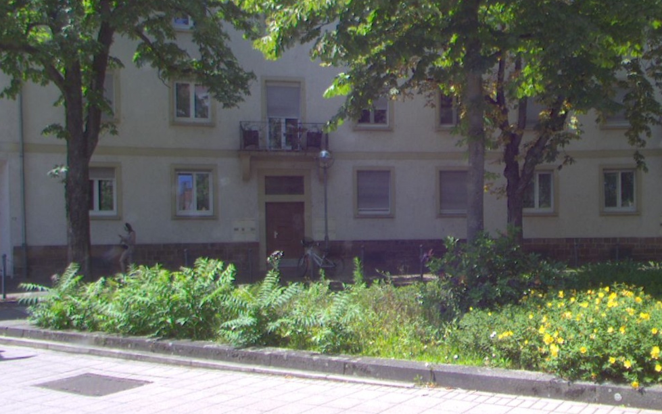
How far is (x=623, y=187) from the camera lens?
23.7m

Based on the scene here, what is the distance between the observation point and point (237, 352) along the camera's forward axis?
7.45 meters

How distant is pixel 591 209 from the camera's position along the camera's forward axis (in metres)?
23.3

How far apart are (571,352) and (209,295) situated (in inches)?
186

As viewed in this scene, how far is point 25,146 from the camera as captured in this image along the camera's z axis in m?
22.0

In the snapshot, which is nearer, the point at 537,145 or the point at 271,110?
the point at 537,145

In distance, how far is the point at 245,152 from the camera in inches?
896

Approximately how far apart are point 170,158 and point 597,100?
1703 cm

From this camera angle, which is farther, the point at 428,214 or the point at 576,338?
the point at 428,214

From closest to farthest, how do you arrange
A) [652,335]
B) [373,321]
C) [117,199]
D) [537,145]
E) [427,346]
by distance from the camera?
[652,335]
[427,346]
[373,321]
[537,145]
[117,199]

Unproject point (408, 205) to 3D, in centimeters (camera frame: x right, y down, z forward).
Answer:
(282, -4, 2401)

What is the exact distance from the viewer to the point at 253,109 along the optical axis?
2376 centimetres

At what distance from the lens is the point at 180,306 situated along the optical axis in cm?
899

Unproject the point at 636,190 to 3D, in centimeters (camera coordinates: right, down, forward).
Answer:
(1110, -60, 2307)

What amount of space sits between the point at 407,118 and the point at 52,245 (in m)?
12.4

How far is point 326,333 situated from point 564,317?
3.17m

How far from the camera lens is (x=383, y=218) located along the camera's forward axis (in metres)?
24.0

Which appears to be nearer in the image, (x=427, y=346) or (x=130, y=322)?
(x=427, y=346)

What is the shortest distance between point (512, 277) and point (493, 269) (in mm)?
477

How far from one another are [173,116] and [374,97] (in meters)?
15.3

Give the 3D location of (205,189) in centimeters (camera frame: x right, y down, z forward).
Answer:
(-430, -58, 2406)

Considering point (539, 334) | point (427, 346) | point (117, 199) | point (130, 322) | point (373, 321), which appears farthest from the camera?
point (117, 199)

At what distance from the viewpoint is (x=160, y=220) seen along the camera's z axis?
2306cm
